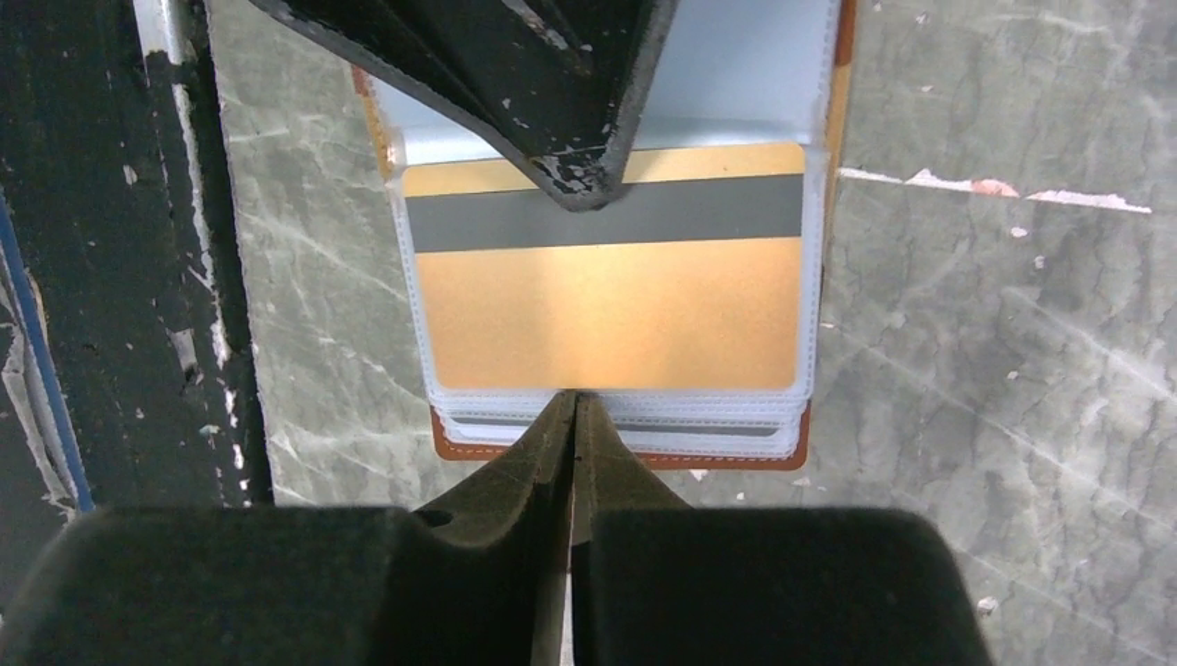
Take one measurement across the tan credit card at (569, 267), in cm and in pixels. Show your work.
Real span ≈ 8.7 cm
Edges: (417, 267), (801, 267)
Apparent span = 801 − 417 = 384 px
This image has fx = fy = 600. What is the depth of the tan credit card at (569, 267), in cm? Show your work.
Depth = focal length × real span ÷ apparent span = 600 × 8.7 ÷ 384 = 13.6 cm
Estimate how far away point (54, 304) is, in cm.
17.9
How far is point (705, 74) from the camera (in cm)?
11.8
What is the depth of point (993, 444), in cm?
15.5
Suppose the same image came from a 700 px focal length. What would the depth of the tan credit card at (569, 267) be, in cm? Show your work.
Depth = focal length × real span ÷ apparent span = 700 × 8.7 ÷ 384 = 15.9 cm
